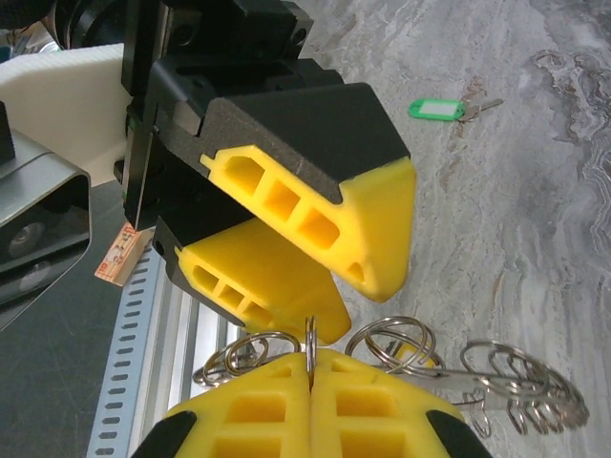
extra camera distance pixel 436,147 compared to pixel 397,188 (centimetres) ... 21.4
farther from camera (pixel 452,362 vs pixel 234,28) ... pixel 452,362
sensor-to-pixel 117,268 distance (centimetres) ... 35.1
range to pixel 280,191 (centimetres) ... 9.4
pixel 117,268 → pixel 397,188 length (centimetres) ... 32.7
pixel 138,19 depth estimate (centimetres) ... 9.2
